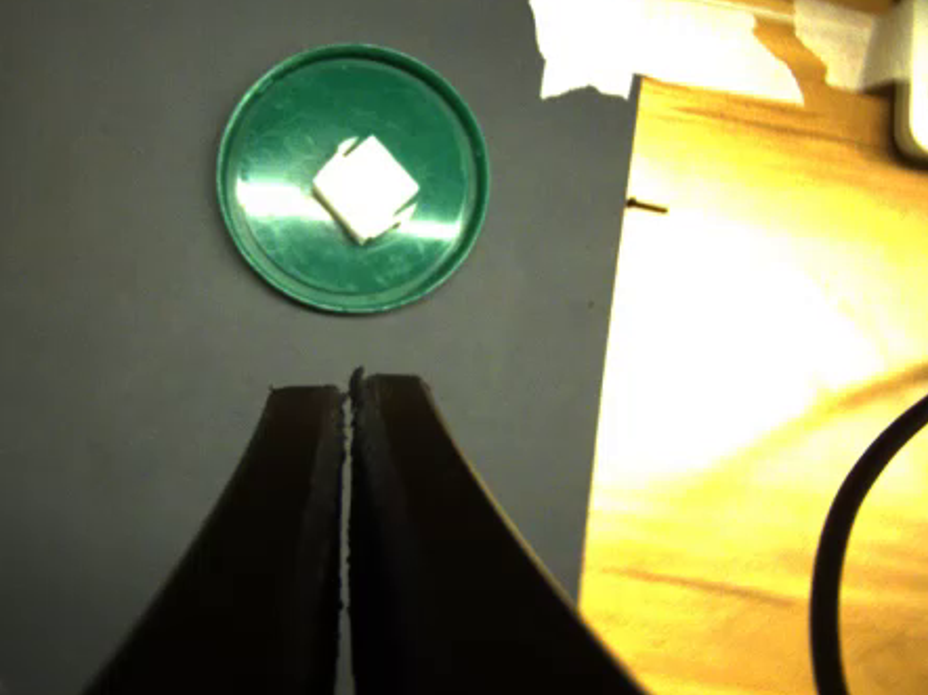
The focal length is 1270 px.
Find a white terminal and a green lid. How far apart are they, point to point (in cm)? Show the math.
White terminal: at (366, 185), depth ≈ 31.3 cm
Green lid: at (271, 164), depth ≈ 31.7 cm
Offset across the image ≈ 2.4 cm
Depth offset = 31.7 - 31.3 = 0.4 cm
Total distance = √(offset across the image² + depth offset²) = √(2.4² + 0.4²) = 2.4 cm
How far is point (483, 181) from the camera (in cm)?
31.9
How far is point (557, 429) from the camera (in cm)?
31.6
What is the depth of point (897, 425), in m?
0.325
